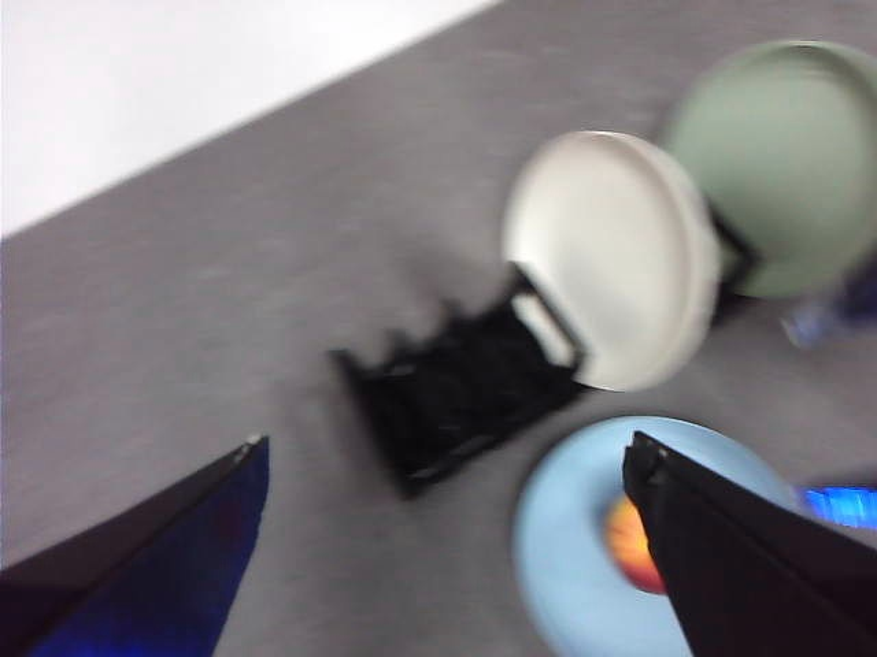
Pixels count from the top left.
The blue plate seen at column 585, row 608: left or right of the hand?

Right.

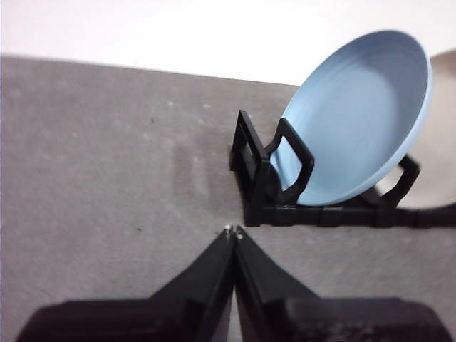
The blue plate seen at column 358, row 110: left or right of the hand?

Right.

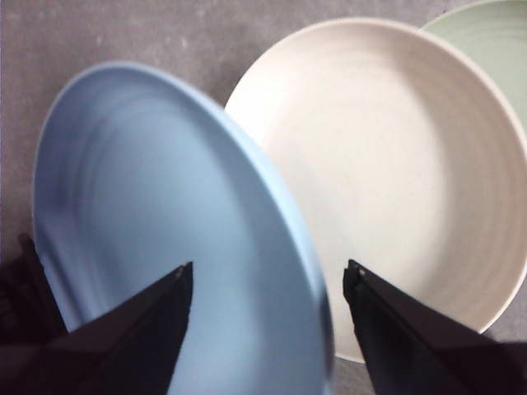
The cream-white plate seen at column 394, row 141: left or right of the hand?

Right.

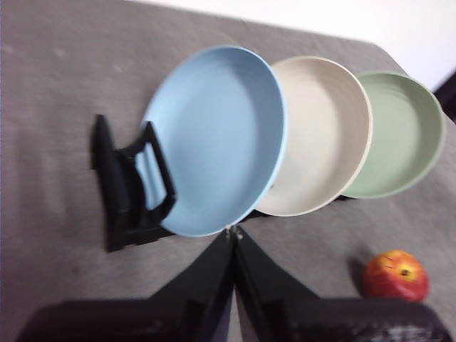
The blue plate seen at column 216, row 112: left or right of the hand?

Left.

